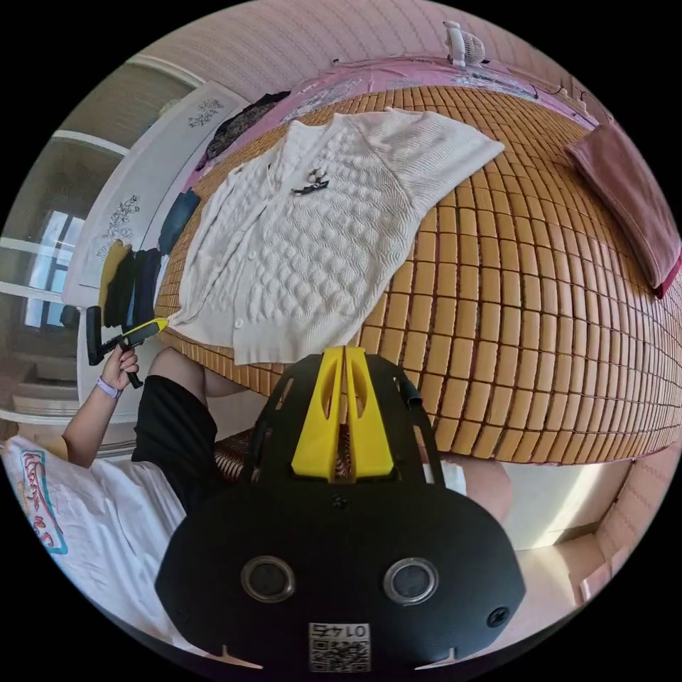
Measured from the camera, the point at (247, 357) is 0.26 m away.
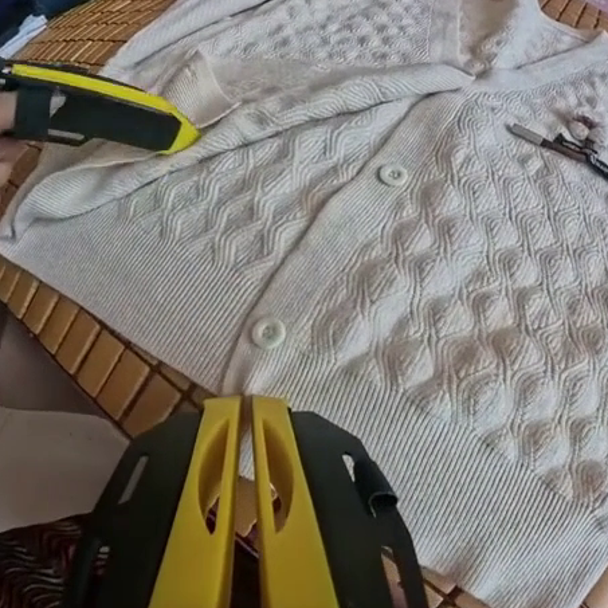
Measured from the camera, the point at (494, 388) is 0.17 m away.
